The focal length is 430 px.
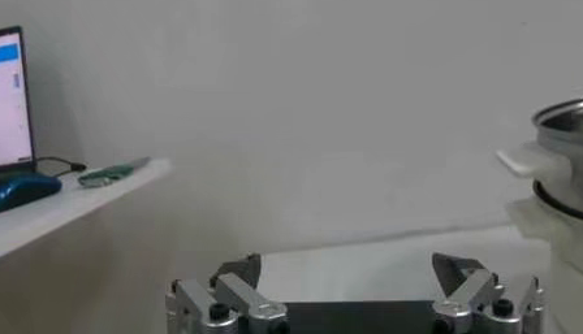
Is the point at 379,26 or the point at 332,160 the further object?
the point at 332,160

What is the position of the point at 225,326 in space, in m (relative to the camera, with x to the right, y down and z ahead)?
(-0.024, 0.058, 0.158)

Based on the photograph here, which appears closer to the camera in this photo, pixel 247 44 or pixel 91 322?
pixel 247 44

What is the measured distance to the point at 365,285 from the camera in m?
0.600

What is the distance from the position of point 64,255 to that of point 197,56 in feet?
1.590

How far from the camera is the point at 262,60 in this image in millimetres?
712

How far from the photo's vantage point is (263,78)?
0.719 m

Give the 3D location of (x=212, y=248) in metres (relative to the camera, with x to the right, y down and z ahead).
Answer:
(-0.145, 0.153, 0.816)

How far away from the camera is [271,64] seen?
27.97 inches

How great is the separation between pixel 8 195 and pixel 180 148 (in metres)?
0.315

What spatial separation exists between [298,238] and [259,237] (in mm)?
73

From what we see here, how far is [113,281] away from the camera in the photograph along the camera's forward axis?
0.872m

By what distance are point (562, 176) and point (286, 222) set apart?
0.501 m

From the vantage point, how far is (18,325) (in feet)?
3.077

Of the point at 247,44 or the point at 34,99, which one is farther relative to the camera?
the point at 34,99

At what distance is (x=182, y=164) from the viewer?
2.580ft

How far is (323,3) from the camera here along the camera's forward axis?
0.669m

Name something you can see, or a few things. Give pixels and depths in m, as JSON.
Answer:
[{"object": "blue mouse", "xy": [12, 192], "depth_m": 0.495}]
